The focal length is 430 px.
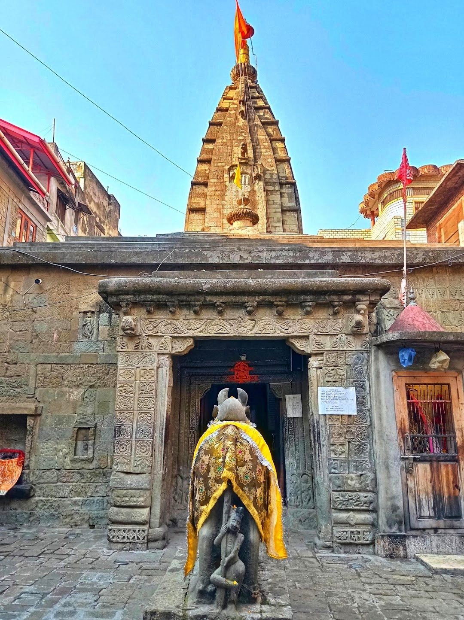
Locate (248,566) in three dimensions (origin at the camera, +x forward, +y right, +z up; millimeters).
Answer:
(3828, 148, -2297)

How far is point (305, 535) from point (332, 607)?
8.50 ft

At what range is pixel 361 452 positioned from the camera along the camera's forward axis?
6.07 meters

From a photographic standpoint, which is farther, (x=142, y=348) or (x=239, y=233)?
(x=239, y=233)

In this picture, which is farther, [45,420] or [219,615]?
[45,420]

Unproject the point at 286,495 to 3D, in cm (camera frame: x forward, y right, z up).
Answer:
(752, 96, -326)

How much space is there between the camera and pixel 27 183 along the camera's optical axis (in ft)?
50.8

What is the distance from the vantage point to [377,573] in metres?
5.07

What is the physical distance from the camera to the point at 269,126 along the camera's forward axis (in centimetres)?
1925

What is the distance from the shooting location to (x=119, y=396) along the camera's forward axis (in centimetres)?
630

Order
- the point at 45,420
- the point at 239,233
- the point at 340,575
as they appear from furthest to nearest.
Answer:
the point at 239,233, the point at 45,420, the point at 340,575

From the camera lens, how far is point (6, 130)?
51.9 feet

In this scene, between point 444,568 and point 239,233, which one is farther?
point 239,233

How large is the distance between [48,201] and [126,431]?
15.1 metres

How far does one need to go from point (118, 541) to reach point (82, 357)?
2978mm

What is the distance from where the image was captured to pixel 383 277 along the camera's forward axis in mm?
7793

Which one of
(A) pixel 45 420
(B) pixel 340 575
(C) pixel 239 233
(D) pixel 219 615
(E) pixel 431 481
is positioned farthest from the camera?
(C) pixel 239 233

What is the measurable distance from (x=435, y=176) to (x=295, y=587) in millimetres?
20323

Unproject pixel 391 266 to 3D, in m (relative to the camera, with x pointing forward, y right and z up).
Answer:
(7.80, 2.90, 0.79)

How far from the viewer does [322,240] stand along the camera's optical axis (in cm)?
979

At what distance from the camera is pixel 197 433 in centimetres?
791

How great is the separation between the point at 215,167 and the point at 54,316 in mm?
11920

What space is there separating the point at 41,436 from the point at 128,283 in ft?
10.2
